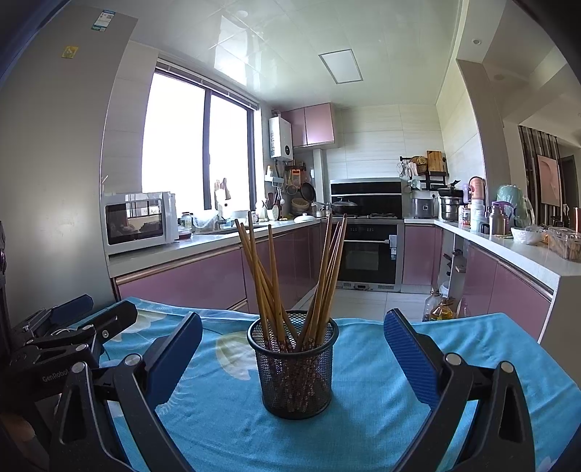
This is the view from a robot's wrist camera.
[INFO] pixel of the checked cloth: Not visible.
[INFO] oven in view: YES.
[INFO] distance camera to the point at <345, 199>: 2.68 m.
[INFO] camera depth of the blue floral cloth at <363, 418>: 0.17 m.
